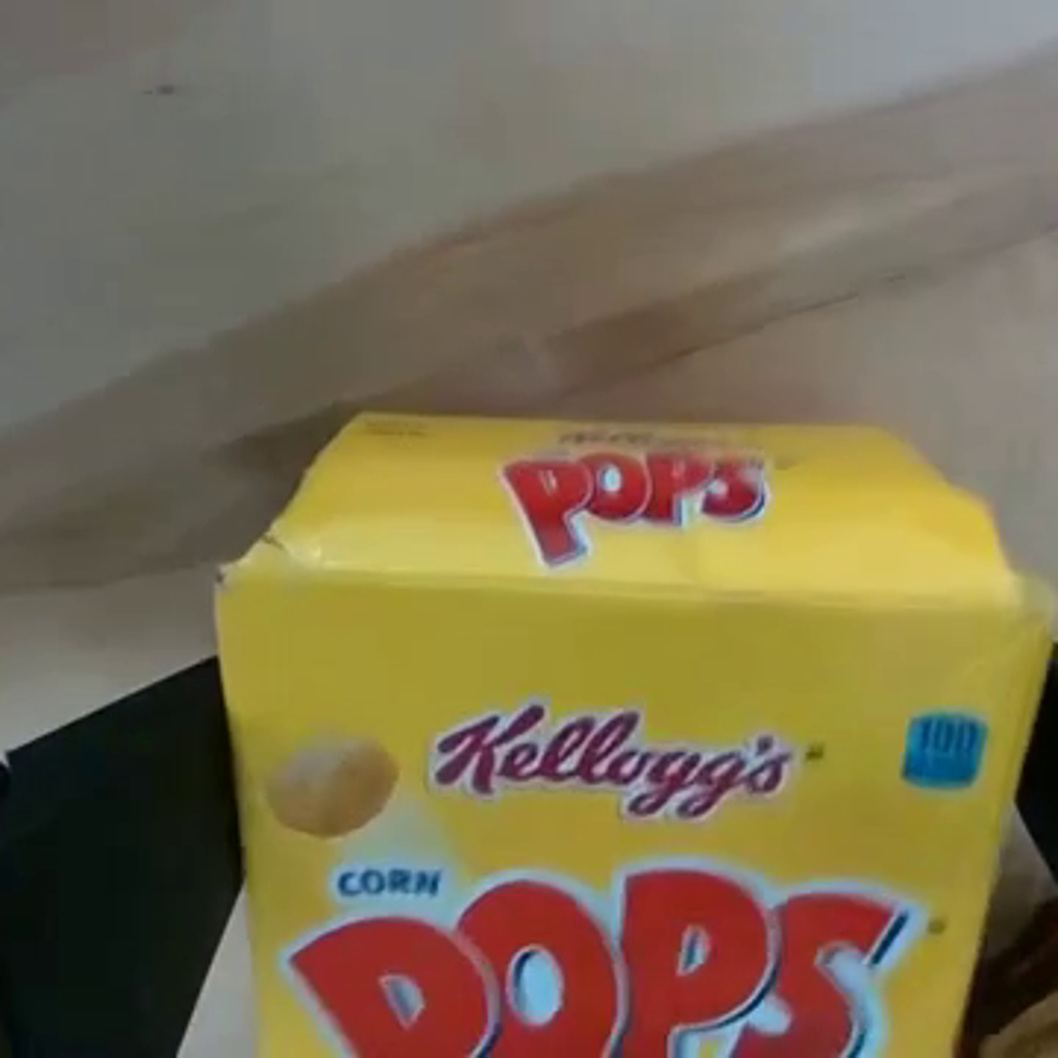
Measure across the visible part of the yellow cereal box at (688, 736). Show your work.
Physical size: about 7.0 cm
Endpoints: (236, 736), (1027, 736)
Size in the image = 1027 - 236 = 791 px
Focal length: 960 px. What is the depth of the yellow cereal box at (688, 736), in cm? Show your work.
Depth = focal length * physical size / size in the image = 960 * 7.0 / 791 = 8.5 cm
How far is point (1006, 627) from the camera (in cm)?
7.9
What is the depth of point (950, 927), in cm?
9.0
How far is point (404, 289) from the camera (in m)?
0.11
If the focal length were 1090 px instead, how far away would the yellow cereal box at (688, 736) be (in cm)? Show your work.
Depth = focal length * physical size / size in the image = 1090 * 7.0 / 791 = 9.6 cm
